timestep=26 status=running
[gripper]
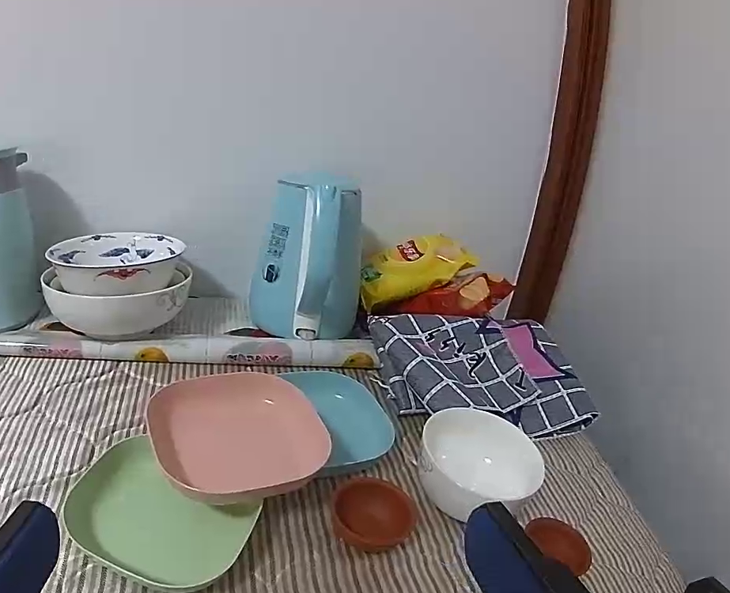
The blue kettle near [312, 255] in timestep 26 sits 52cm from the camera.
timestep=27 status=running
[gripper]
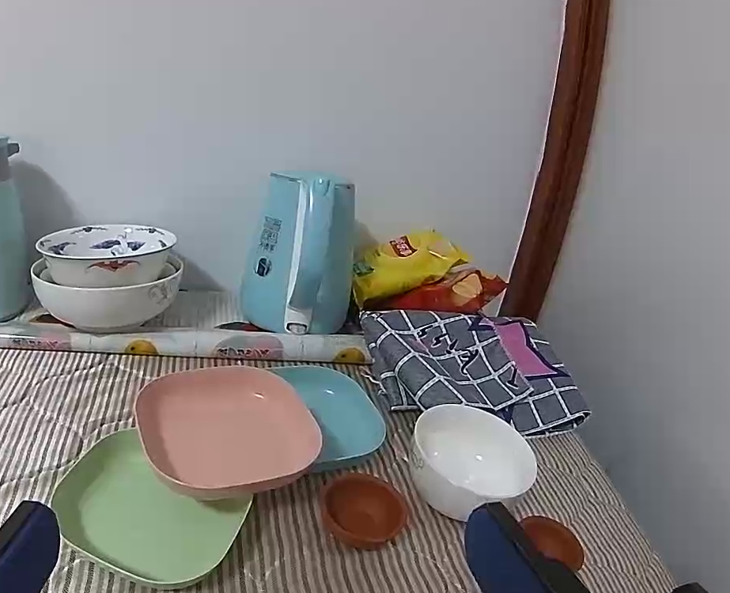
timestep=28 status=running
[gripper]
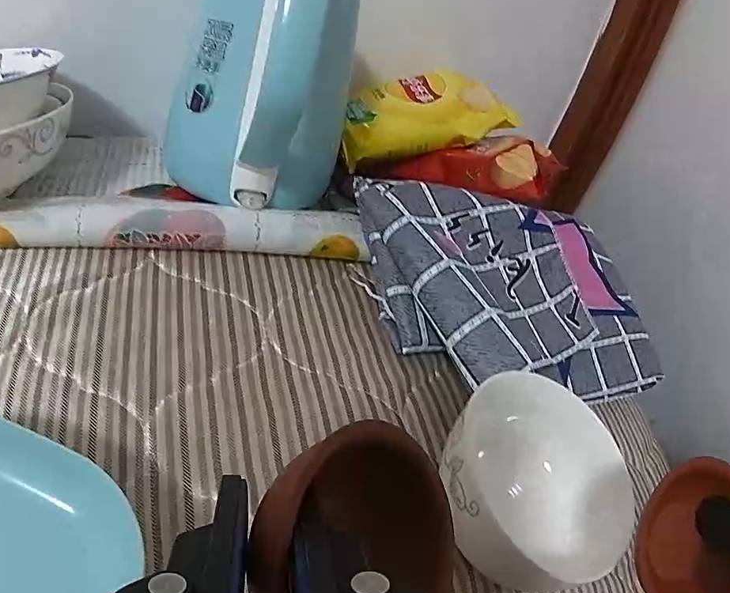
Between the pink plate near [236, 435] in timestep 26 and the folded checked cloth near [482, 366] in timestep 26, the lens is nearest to the pink plate.
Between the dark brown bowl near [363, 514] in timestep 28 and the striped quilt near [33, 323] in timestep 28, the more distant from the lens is the striped quilt.
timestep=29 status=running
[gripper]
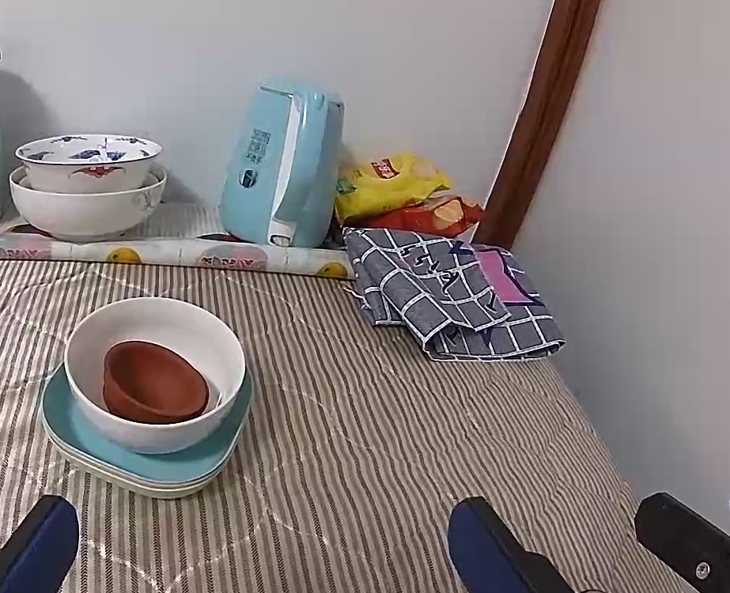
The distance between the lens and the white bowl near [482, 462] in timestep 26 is 45cm.
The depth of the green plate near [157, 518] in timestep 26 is 32cm.
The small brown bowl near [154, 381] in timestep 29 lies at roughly 30cm from the camera.
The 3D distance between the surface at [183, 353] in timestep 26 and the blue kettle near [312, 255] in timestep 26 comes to 18cm.
